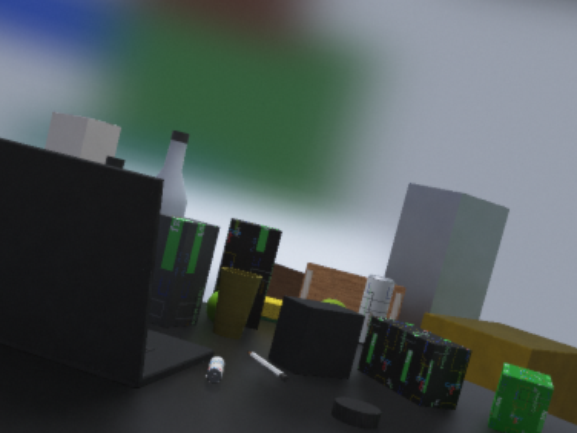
Input: Is the box seen at (520, 403) nearer the camera than the point at (66, 269), or is it the reverse?
Output: The point at (66, 269)
Input: Is the point at (230, 300) nearer the camera than the can seen at (375, 300), or is it the reverse?
Output: The point at (230, 300)
Input: Is the point at (456, 338) nearer the camera than the point at (177, 203), or is it the reverse?
Output: The point at (177, 203)
Input: What's the depth of the point at (431, 335) in this frame? Give it in mm. No need to be exact. Don't use digits.
Output: One thousand one hundred thirteen millimetres
Input: At what distance from the camera does the point at (313, 320) appear? Give it in mm. No need to be exact. Don't use digits.
Output: One thousand thirty-seven millimetres
Input: distance from the box seen at (520, 403) to the point at (313, 320)? Give it in mm. No need to be exact. Don't use digits.
Output: Two hundred ninety-seven millimetres
